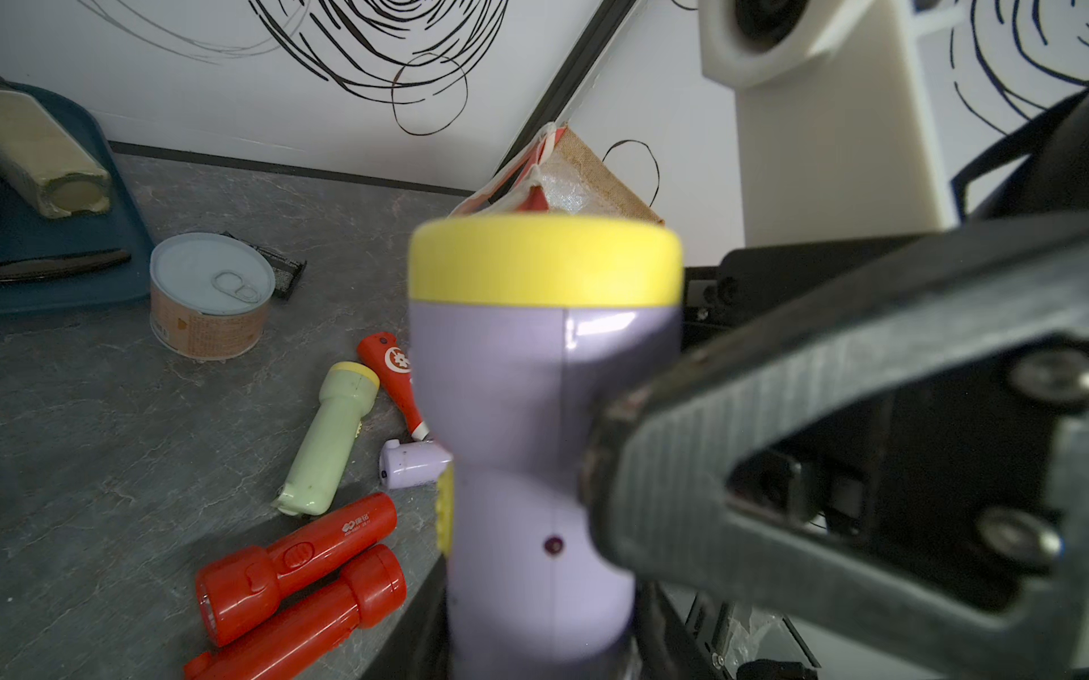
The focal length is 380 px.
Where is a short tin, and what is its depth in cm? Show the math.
Location: (212, 294)
Edges: (212, 233), (212, 360)
Size in pixels = 360 - 233 = 127 px
Actual size: about 9.7 cm
Depth = focal length * actual size / size in pixels = 380 * 9.7 / 127 = 29.0 cm
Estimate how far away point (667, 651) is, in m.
0.066
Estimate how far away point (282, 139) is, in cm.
48.0
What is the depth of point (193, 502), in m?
0.266
